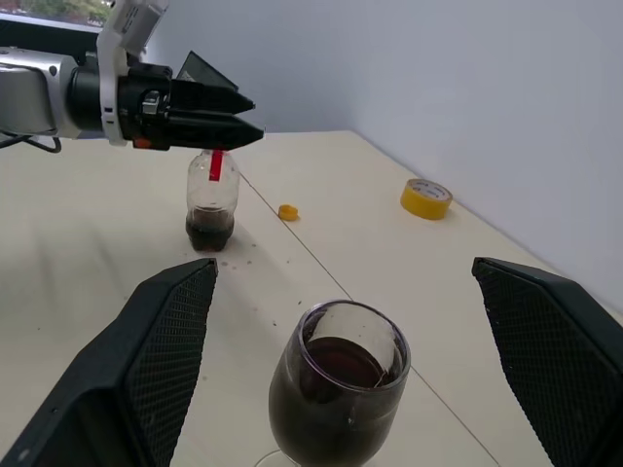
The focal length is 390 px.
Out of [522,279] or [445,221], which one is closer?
[522,279]

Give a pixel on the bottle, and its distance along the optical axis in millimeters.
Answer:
(209, 199), 458 millimeters

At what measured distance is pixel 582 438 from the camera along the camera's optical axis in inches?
2.50

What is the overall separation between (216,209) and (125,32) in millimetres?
225

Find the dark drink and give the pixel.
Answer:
[336,365]

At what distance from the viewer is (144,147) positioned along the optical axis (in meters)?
0.320

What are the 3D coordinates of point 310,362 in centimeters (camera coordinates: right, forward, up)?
(0.0, 19.5, -6.6)

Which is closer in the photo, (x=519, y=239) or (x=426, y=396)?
(x=426, y=396)

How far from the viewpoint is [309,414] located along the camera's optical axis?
0.663 ft

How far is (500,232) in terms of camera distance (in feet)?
2.354

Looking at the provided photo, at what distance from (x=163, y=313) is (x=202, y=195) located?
1.326 ft

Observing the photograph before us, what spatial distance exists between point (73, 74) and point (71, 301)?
22.1 centimetres

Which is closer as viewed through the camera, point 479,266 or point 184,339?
point 184,339

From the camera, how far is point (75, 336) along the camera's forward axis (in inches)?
13.89

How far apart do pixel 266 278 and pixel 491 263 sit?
0.392m

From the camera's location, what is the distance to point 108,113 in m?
0.294

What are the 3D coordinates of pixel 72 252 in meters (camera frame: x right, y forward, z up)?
(-0.275, 0.438, -0.023)

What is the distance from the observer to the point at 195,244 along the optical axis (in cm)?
48.9

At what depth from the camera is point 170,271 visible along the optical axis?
0.276 feet
